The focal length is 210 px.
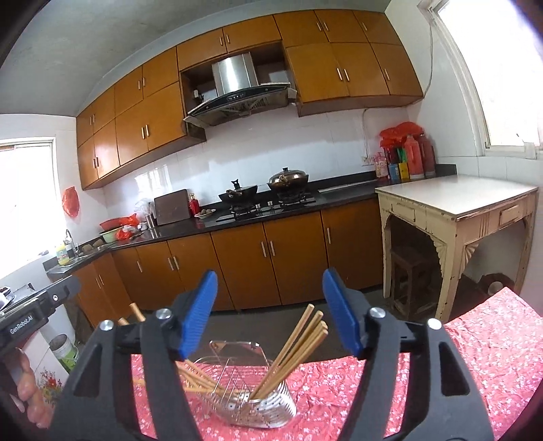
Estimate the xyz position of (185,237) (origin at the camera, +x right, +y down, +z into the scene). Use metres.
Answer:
(-0.620, 0.118, 1.427)

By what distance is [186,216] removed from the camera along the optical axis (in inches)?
74.70

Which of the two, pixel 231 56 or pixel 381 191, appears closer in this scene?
pixel 381 191

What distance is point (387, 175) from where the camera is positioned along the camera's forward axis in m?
1.609

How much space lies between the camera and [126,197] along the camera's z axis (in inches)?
80.28

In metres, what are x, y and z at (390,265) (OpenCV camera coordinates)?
(0.814, 0.300, 1.233)

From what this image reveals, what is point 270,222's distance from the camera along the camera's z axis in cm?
134.4

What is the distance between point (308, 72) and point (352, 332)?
1.674m

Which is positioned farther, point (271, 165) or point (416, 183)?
point (271, 165)

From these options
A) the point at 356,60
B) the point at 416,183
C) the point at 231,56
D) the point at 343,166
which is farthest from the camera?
the point at 343,166

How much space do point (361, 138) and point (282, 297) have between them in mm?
1529

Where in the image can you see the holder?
(272, 409)

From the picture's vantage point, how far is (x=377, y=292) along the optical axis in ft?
4.488

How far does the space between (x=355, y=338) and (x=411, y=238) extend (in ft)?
4.604

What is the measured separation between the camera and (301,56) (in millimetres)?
1220

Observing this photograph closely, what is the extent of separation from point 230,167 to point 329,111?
1035 millimetres

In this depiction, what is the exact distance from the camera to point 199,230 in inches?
55.40

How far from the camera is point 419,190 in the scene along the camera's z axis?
87.0cm
